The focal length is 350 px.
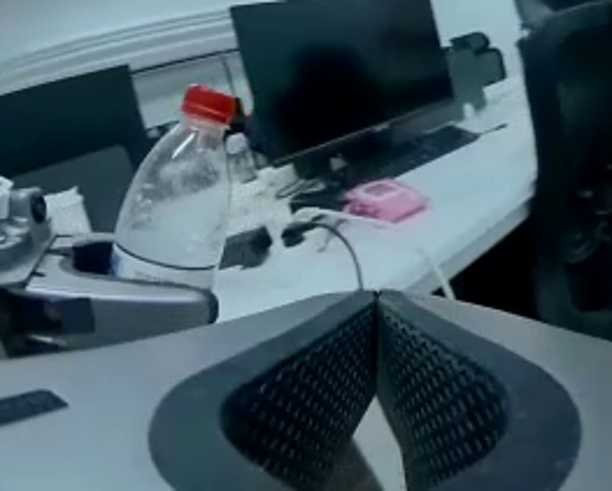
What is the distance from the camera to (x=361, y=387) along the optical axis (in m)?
0.114

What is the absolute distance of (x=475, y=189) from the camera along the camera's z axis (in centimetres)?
55.1

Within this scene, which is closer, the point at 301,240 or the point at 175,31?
the point at 301,240

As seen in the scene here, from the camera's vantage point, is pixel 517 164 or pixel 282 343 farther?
pixel 517 164

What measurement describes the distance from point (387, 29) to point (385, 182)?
1.502ft

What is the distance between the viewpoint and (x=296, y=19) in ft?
2.210

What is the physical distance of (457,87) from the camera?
1053mm

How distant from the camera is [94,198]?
770mm

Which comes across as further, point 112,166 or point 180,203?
point 112,166

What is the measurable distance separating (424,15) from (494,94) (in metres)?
0.725

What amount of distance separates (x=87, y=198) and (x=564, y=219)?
3.115 ft

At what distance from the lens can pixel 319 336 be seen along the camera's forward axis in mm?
96

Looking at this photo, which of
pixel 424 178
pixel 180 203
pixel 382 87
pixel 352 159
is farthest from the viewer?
pixel 352 159

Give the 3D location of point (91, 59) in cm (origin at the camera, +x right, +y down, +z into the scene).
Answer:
(-189.0, -139.3, 258.2)

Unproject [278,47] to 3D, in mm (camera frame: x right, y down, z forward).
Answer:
(-76, -411, 679)

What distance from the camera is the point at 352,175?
2.691ft

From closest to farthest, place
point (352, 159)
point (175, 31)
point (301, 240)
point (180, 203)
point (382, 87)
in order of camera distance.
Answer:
1. point (180, 203)
2. point (301, 240)
3. point (382, 87)
4. point (352, 159)
5. point (175, 31)

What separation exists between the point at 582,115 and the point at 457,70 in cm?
74.5

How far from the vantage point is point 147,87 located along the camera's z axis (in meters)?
2.979

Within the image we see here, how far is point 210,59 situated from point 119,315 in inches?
140.21

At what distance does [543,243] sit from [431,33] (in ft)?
2.234

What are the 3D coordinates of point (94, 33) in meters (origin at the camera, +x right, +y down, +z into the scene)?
(-1.859, -1.568, 2.460)

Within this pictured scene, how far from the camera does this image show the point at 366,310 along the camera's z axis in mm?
110
